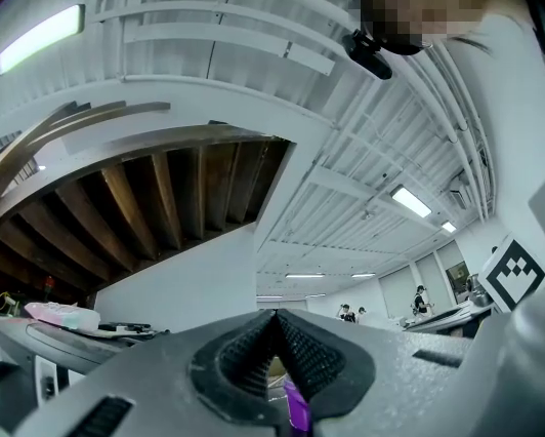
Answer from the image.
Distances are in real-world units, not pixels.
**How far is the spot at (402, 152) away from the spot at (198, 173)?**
Around 2.16m.

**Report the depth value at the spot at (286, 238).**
Around 2.95m.

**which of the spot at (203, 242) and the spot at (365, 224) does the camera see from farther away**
The spot at (365, 224).

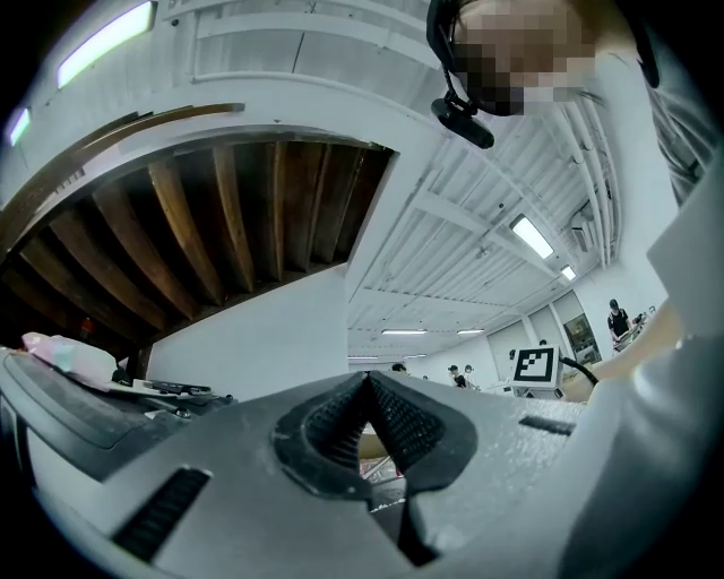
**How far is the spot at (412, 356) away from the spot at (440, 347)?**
Around 1.16m.

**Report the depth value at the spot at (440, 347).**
Around 6.07m.

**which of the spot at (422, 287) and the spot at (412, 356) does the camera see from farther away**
The spot at (412, 356).

